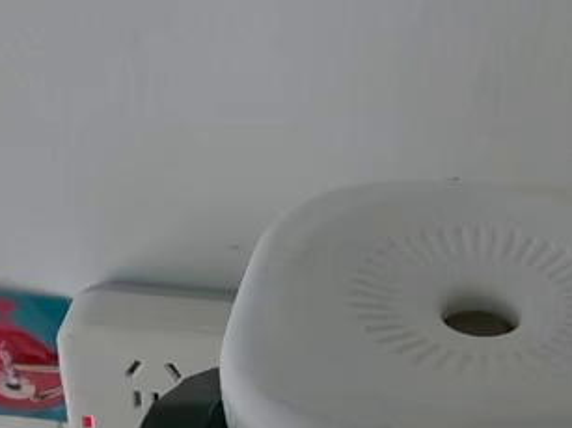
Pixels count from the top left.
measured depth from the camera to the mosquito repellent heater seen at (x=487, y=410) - 6.2 cm
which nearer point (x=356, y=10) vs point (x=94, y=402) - Point (x=356, y=10)
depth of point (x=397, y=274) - 8.4 cm
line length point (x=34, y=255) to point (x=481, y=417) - 24.7 cm
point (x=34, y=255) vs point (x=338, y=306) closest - Point (x=338, y=306)
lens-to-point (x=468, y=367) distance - 6.8 cm
